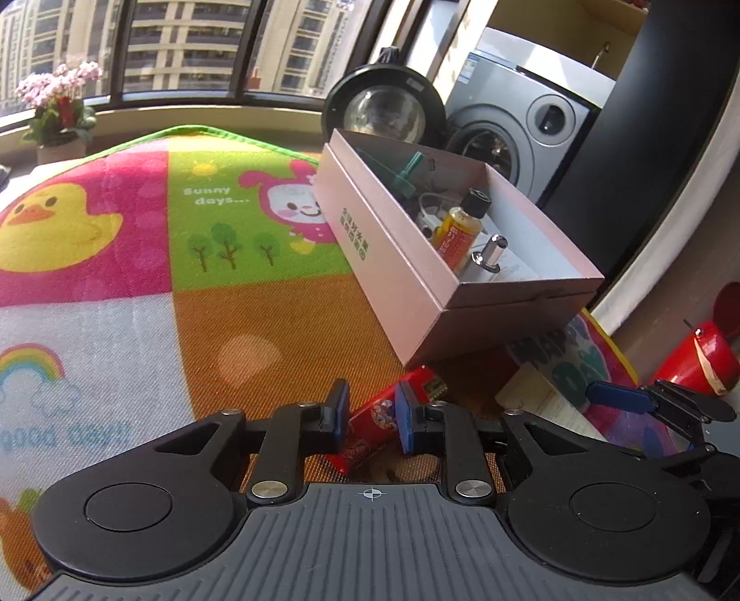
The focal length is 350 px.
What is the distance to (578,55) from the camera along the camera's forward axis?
116.2 cm

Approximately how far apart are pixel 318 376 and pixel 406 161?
9.37 inches

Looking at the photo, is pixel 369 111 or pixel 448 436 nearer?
pixel 448 436

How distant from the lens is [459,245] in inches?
10.05

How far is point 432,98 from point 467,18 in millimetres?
511

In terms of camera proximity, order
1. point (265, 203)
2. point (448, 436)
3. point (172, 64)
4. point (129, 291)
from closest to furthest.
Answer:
point (448, 436) → point (129, 291) → point (265, 203) → point (172, 64)

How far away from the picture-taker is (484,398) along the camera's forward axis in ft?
0.696

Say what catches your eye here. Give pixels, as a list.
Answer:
- red packet [388,416]

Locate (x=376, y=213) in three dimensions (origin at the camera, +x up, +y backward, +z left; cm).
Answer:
(6.0, -22.1, -0.4)

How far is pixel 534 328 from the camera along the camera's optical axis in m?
0.259

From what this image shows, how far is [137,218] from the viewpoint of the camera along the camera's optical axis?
0.707 feet

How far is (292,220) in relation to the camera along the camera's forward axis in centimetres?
27.5

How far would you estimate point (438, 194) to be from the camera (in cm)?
37.1

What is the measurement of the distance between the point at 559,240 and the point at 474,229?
0.121m

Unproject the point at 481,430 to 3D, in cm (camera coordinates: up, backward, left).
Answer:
(-3.6, -9.2, -3.2)

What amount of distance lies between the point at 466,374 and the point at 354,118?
4.381 feet

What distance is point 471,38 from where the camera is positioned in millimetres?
1129

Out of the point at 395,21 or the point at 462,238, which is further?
the point at 395,21
